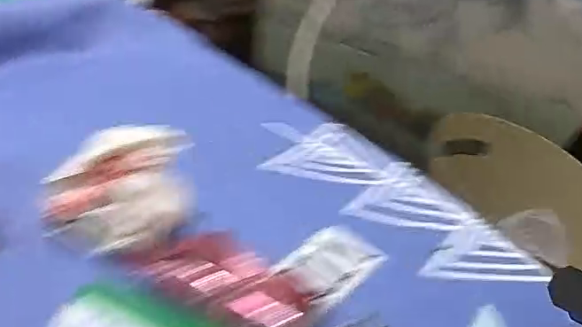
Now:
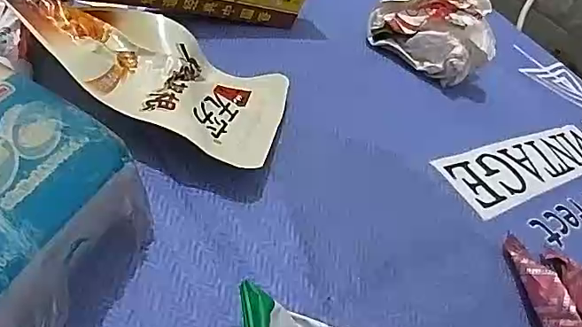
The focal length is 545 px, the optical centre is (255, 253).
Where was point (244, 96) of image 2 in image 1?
out of view
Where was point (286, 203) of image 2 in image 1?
out of view
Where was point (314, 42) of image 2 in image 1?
out of view
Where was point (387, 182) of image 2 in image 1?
out of view
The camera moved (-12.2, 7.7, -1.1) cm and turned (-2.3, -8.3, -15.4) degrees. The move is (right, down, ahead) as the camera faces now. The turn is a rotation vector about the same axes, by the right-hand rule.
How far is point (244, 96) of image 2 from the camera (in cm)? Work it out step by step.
Same point in image 1: out of view, so can't triangulate
Estimated depth ≈ 21.9 cm
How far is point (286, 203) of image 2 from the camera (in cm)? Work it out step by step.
Same point in image 1: out of view, so can't triangulate
Estimated depth ≈ 18.5 cm
